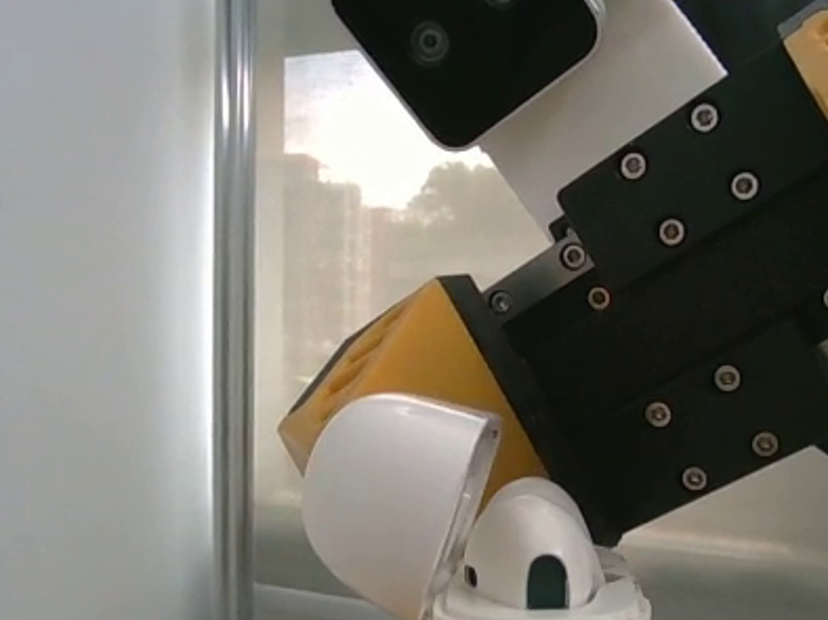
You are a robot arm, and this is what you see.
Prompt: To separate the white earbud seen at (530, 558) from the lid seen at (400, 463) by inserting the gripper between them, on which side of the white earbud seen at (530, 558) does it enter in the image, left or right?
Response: left

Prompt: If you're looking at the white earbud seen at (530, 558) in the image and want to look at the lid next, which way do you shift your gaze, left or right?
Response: left

